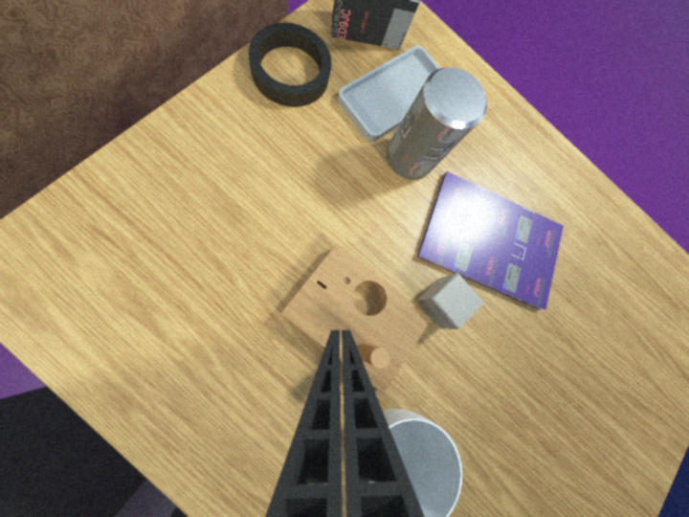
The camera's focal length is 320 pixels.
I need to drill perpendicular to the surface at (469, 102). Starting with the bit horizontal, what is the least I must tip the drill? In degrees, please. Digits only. 90
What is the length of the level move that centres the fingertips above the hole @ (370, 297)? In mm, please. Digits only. 74
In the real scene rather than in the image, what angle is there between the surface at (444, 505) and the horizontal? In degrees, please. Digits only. 89
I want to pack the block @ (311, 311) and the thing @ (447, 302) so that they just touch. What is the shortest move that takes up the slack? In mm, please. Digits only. 8
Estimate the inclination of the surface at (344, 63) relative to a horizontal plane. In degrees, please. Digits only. 0
